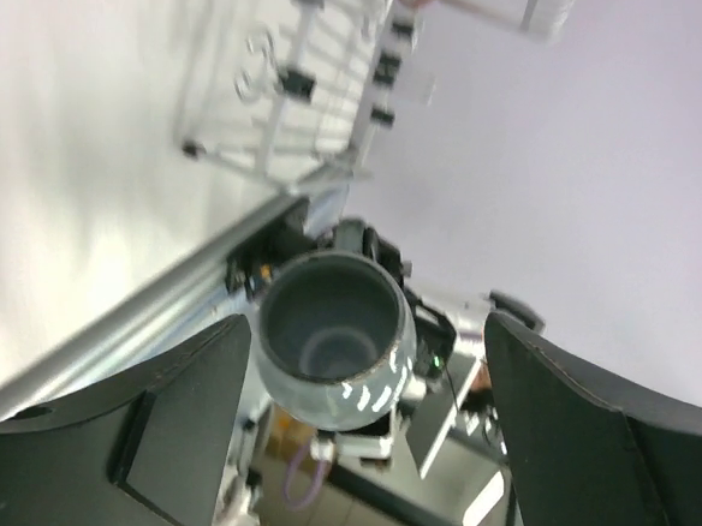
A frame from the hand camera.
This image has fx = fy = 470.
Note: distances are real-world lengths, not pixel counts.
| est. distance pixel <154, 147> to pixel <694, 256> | 79 centimeters |
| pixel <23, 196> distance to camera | 27 centimeters |
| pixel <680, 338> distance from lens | 80 centimeters |
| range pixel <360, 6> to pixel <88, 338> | 33 centimeters |
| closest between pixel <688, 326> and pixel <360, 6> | pixel <360, 6> |
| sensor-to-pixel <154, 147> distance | 35 centimeters |
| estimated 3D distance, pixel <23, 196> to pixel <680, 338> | 94 centimeters |
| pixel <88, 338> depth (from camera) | 38 centimeters |
